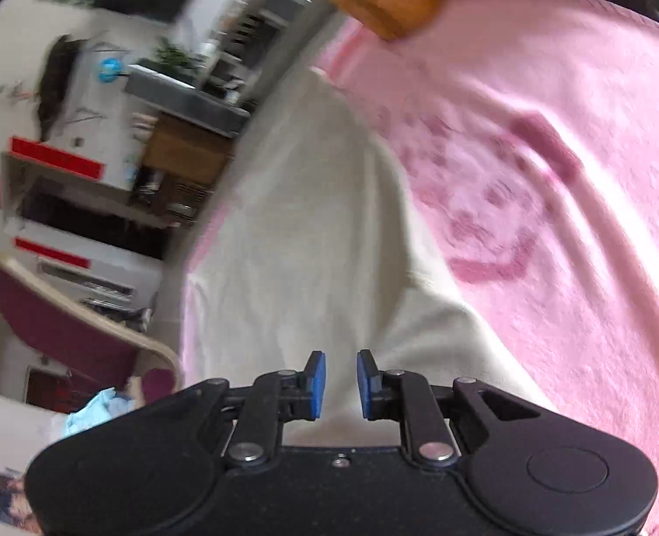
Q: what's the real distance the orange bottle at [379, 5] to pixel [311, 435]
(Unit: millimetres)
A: Approximately 353 millimetres.
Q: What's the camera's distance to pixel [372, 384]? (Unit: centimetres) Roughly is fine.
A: It's about 10 centimetres away.
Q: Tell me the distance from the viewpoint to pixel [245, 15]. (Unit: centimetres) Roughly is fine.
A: Roughly 148 centimetres.
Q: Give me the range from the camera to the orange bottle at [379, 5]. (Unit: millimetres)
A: Estimated at 215 millimetres.
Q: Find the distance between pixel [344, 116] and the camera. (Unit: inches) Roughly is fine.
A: The depth is 12 inches.
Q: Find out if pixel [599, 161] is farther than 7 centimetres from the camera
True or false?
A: True.
